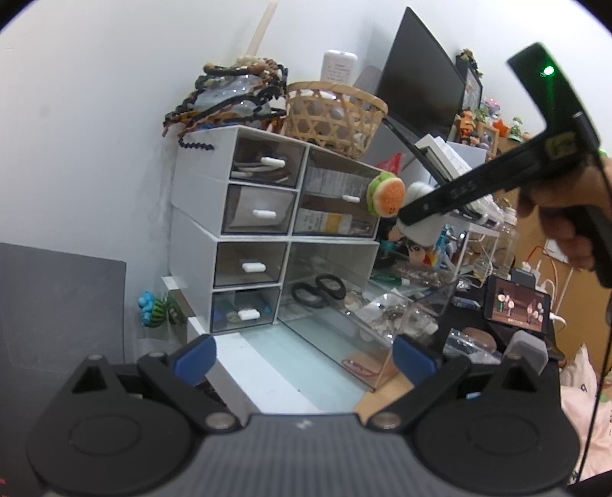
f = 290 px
[request] The point at x=301, y=267 — depth?
[reply] I'd estimate 29.8 cm.
[request] The point at x=91, y=150 — depth?
[reply] I'd estimate 23.2 cm.
[request] The point at x=179, y=174 — depth?
[reply] I'd estimate 30.2 cm.
[request] The point at x=327, y=73 — depth?
[reply] I'd estimate 30.9 cm.
[request] The point at x=322, y=451 — depth?
[reply] I'd estimate 4.9 cm.
[request] The point at x=80, y=293 — depth?
[reply] I'd estimate 21.0 cm.
